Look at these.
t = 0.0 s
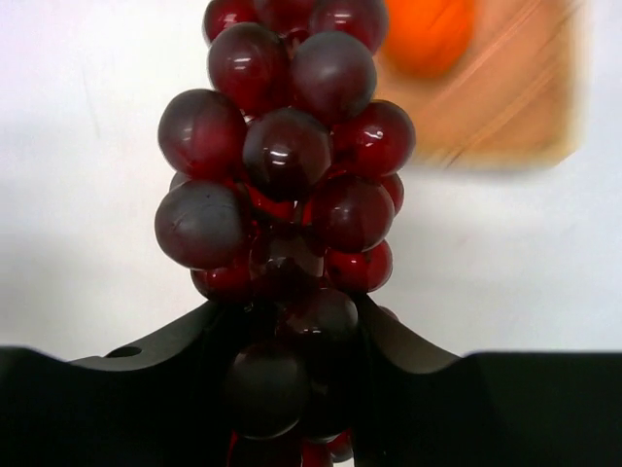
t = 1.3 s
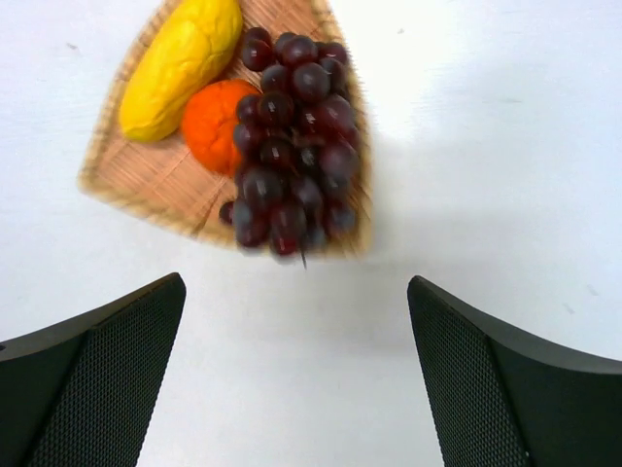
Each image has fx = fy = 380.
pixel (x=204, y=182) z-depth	325mm
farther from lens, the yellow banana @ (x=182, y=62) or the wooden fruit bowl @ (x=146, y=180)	the wooden fruit bowl
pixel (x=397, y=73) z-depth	300mm
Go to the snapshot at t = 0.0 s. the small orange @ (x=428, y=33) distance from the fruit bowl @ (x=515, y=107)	84mm
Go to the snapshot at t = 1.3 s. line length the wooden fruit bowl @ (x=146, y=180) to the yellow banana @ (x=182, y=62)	111mm
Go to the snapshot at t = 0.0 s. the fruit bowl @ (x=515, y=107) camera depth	260mm
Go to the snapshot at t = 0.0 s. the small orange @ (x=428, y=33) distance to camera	227mm
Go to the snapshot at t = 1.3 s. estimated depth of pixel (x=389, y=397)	358mm
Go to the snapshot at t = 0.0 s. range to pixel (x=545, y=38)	252mm
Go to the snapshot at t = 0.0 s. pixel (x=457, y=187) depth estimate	294mm
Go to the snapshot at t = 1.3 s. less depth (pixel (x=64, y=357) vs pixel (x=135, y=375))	pixel (x=64, y=357)
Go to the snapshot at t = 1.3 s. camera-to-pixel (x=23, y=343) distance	80mm
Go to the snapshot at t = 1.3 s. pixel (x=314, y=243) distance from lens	254mm
